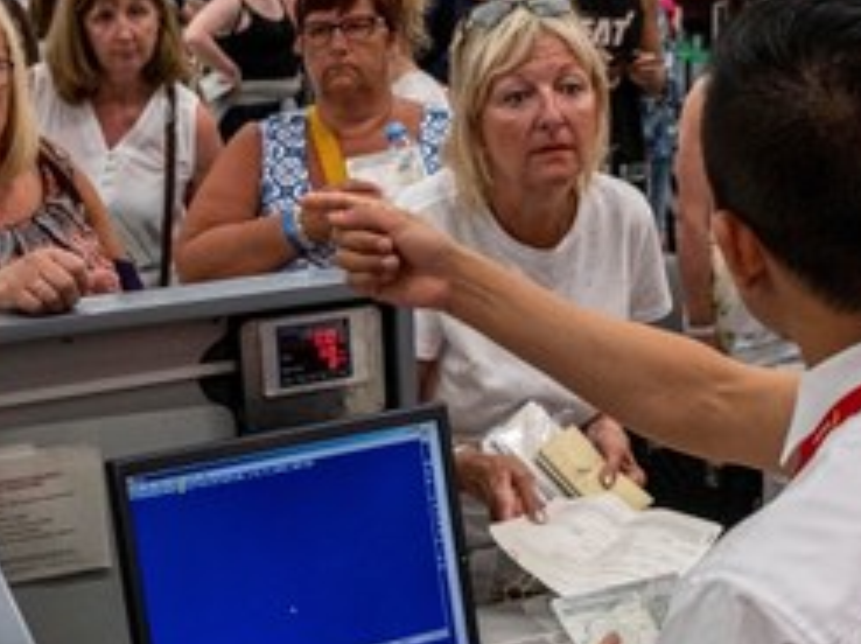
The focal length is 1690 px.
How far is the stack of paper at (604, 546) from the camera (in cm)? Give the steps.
Endpoints: (513, 562), (714, 523)
Actual size ≈ 25.3 cm
Size in pixels = √((714 - 513)² + (562 - 523)²) = 205 px
Distance from the camera = focal length × actual size / size in pixels = 1690 × 25.3 / 205 = 208.6 cm
